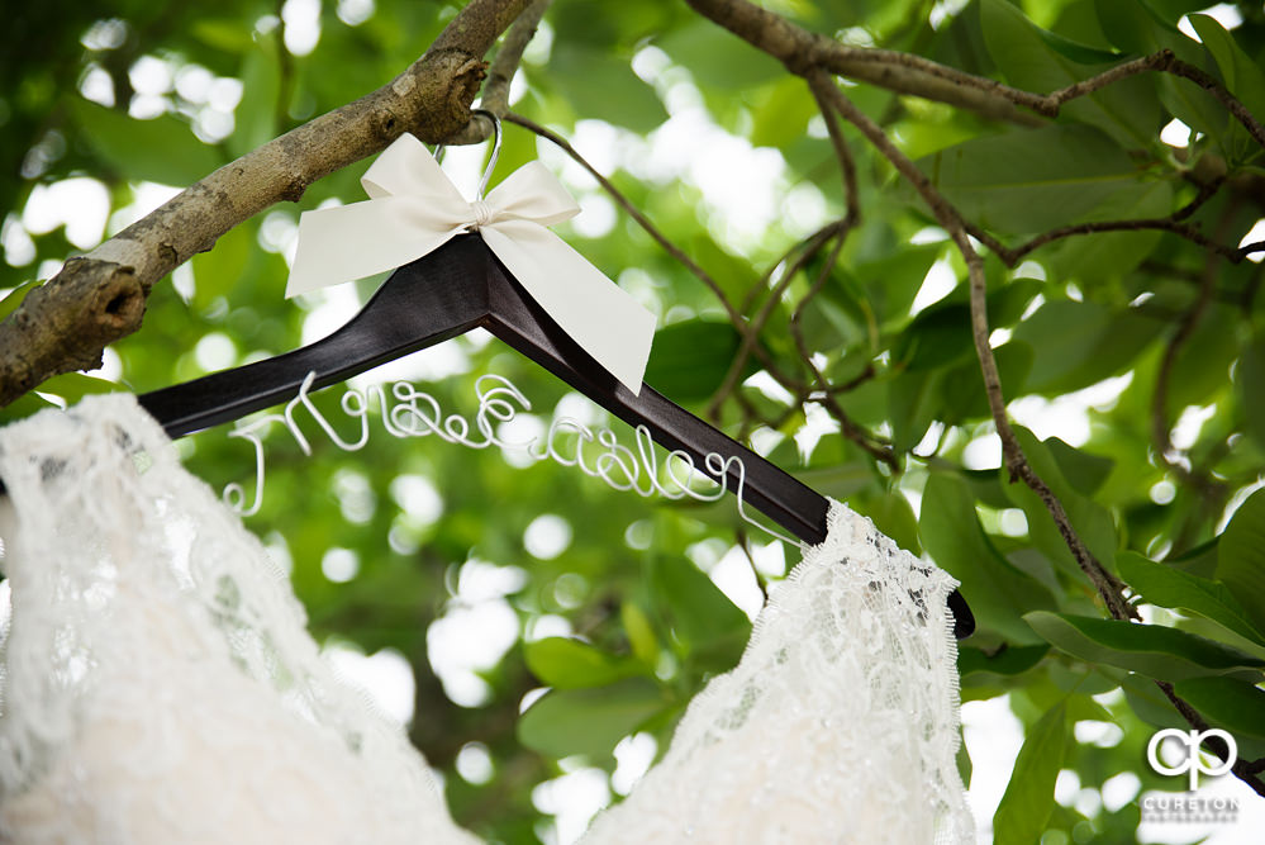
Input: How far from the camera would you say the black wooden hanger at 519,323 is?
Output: about 501 mm
